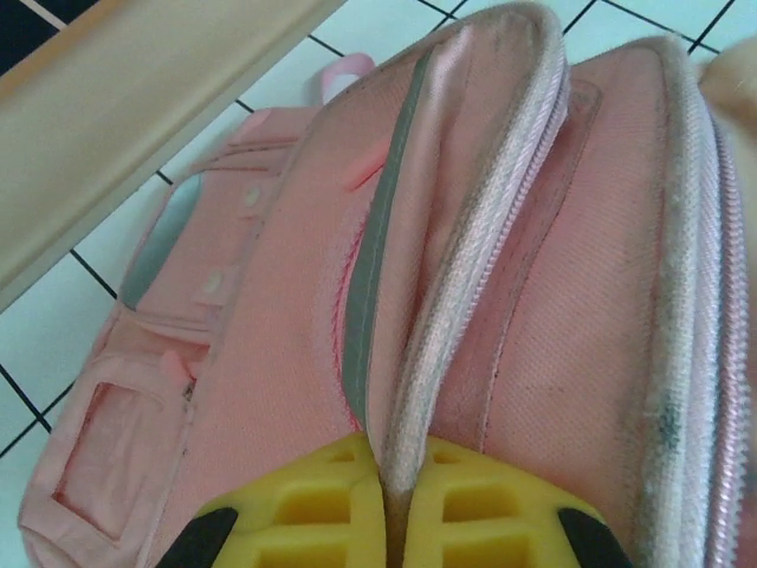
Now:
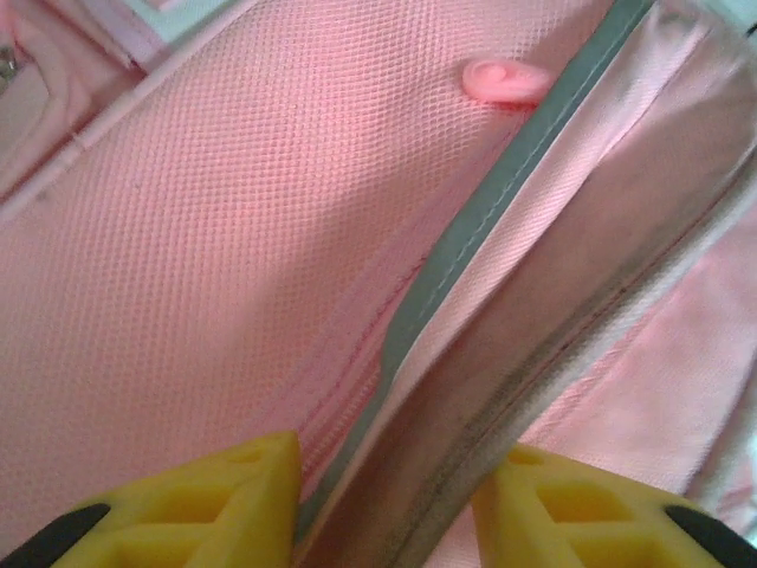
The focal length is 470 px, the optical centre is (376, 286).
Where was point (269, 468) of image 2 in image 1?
on the gripper
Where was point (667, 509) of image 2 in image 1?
on the gripper
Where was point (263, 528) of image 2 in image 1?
on the gripper
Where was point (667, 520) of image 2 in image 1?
on the gripper
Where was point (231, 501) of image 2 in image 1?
on the gripper
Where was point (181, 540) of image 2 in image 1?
on the gripper
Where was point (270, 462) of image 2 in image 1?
on the gripper
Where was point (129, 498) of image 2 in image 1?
on the gripper
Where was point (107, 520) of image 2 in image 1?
on the gripper
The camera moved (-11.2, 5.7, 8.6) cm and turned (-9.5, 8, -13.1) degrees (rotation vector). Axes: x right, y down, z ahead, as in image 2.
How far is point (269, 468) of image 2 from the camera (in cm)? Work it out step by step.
Match in image 1: it moves with the camera, so can't triangulate
Depth ~ 7.5 cm
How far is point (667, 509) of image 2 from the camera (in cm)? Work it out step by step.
Match in image 1: it moves with the camera, so can't triangulate
Depth ~ 6.3 cm
